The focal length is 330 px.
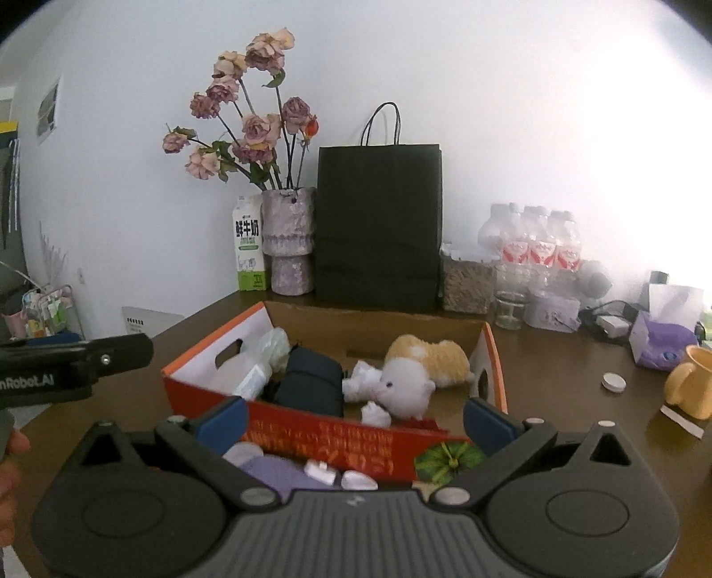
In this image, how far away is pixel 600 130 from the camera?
49.1 centimetres

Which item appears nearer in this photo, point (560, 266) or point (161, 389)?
point (161, 389)

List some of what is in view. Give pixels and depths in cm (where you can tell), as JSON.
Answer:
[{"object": "plush toy", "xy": [414, 373], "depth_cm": 35.0}, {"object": "round cap", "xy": [614, 382], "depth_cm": 37.3}, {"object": "yellow mug", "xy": [689, 382]}, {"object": "white bottle", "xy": [249, 378], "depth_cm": 33.6}, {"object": "dark pouch", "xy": [311, 384], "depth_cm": 34.5}, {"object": "desk", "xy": [556, 355], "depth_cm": 47.7}]

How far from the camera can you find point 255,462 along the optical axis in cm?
25.1

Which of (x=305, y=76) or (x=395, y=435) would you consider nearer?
(x=395, y=435)

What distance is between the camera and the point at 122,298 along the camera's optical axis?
115.6 centimetres

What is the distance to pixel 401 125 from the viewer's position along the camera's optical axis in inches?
25.13

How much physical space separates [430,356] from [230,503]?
344 mm

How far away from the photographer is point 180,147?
2.012 feet

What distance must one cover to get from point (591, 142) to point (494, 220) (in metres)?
0.32

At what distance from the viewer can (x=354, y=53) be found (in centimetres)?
59.2

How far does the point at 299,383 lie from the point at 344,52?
0.75 metres

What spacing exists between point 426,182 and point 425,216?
6.6cm

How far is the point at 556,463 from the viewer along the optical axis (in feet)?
0.25

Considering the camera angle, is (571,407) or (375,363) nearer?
(571,407)

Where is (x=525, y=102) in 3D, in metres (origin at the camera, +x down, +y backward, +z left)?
(-0.471, -0.532, -0.363)

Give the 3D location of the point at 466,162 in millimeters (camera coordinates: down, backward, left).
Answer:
(-341, -630, -236)

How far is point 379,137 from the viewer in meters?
0.66
